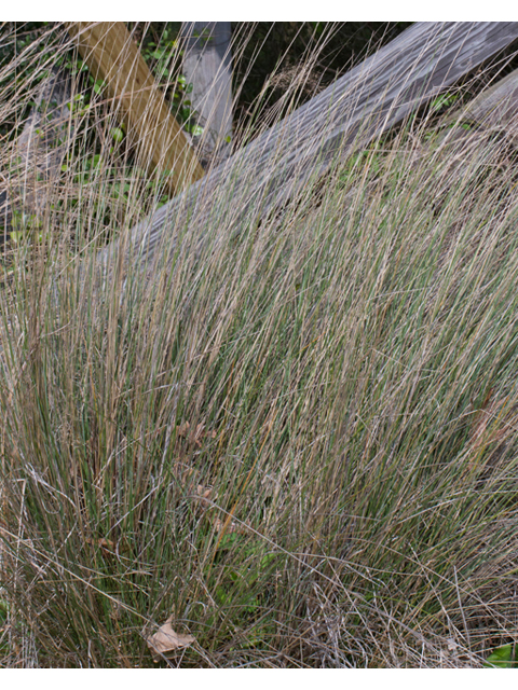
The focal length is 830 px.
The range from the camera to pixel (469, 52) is 6.7 feet.
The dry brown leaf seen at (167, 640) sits 4.1 feet from the camera.
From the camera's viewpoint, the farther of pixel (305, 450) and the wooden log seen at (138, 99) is the wooden log seen at (138, 99).
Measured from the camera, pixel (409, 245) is 5.4 feet away.
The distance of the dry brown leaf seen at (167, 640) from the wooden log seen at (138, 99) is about 4.7 feet.
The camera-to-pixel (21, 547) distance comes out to 4.2 feet.
